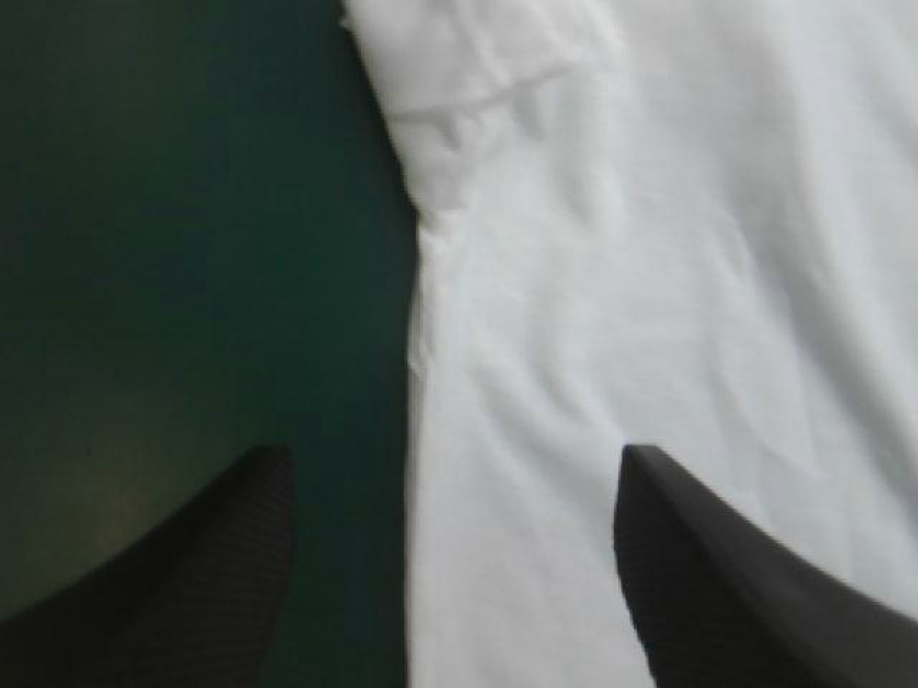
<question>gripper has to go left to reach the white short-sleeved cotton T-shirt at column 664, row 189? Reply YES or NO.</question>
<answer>NO.</answer>
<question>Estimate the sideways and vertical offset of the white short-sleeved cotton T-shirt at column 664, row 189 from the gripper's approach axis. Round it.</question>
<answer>3 inches to the right / 1 inch up.</answer>
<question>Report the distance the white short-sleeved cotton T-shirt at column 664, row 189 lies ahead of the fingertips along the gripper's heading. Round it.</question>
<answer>Approximately 5 inches.</answer>
